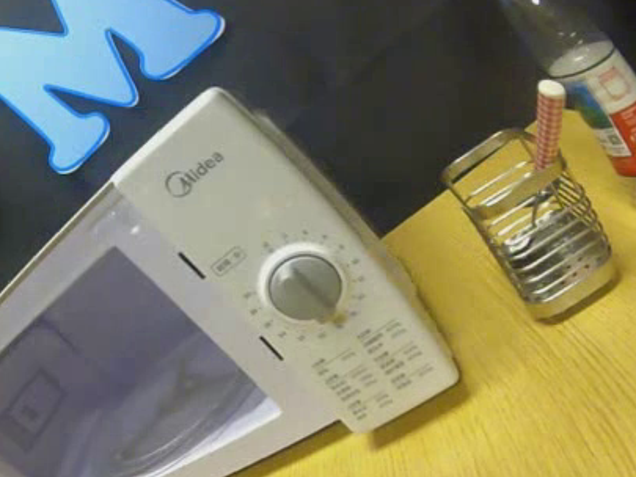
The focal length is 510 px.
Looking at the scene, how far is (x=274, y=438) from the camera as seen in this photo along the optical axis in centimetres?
35.7

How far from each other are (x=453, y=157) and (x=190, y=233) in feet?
1.71

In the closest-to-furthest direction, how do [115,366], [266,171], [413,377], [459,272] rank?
[266,171] < [413,377] < [459,272] < [115,366]

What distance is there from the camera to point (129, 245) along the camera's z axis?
275 mm

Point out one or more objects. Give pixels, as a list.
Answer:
- wire holder (537, 226)
- clear plastic bottle (589, 77)
- white microwave (203, 289)

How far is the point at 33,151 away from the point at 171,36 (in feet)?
0.96

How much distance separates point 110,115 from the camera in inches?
27.04

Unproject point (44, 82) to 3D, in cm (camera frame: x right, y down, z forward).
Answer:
(-37.7, -29.0, 66.9)

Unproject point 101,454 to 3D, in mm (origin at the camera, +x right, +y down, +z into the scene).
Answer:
(-224, 267, 471)

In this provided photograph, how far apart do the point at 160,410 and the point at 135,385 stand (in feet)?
0.38

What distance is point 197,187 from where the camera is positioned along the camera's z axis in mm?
253

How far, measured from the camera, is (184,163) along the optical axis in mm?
248

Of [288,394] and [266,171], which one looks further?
[288,394]

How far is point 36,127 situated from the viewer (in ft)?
2.25

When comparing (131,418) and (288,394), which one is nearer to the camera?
(288,394)

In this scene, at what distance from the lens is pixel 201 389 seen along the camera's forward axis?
0.47 m

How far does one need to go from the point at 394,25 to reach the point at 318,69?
13.8 centimetres

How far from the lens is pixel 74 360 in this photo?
57.6cm
